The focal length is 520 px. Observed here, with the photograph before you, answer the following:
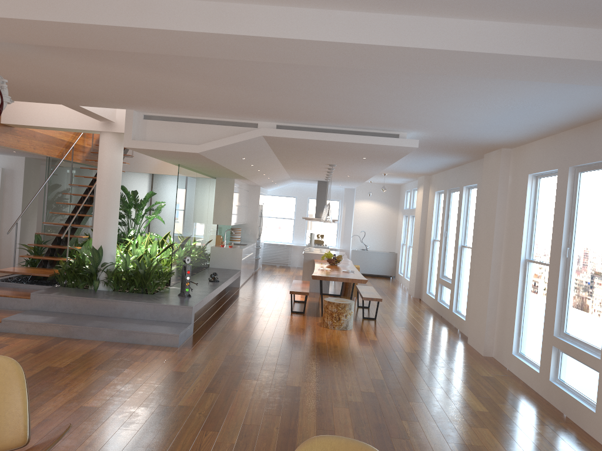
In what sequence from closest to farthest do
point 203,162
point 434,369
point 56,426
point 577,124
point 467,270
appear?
point 56,426 → point 577,124 → point 434,369 → point 203,162 → point 467,270

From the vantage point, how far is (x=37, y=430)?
3.64 meters

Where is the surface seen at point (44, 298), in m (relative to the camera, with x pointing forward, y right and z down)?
(6.66, -3.28, 0.93)

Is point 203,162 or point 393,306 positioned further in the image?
point 393,306

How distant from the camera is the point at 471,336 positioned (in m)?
7.30

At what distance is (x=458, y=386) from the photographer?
5.41 m

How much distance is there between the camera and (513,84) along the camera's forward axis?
3.74 meters

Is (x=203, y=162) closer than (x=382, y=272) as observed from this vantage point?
Yes

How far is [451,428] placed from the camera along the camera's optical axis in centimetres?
427

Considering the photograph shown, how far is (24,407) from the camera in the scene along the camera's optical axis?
280cm

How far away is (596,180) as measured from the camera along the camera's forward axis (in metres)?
4.75

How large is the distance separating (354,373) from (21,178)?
8345 millimetres

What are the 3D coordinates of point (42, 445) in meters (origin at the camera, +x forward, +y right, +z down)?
(2.57, -1.28, 1.08)

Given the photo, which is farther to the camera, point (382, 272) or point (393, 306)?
point (382, 272)

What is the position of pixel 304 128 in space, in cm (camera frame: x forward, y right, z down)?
(619, 4, -116)

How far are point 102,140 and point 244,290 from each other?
4.51m

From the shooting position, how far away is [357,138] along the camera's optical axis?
601cm

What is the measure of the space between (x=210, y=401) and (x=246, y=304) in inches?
183

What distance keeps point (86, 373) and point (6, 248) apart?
276 inches

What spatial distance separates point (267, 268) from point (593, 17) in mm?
12835

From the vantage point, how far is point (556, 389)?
502 centimetres

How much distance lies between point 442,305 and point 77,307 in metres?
6.16

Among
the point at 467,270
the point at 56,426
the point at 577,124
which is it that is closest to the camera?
the point at 56,426
